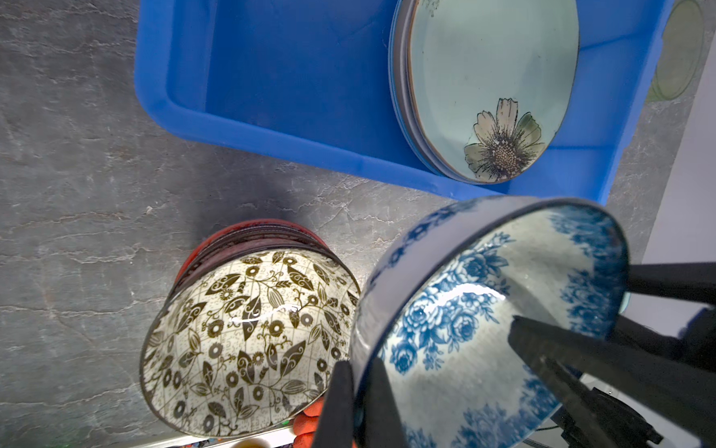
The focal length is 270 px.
Compute the depth of the leaf-patterned bowl located at (250, 345) in camera coordinates. Report lengths in cm. Tell me briefly. Its depth is about 19.2 centimeters.
is the camera less than 61 centimeters away from the flowered plate located at (485, 67) Yes.
Of the two, the bin located at (161, 109) and the blue-flowered bowl located at (485, 319), which one is farther back? Tell me briefly. The blue-flowered bowl is further.
Can you tell how much farther the camera is from pixel (366, 1) than from pixel (218, 311) (cm)? Tell me briefly. My estimate is 5.0 centimeters.
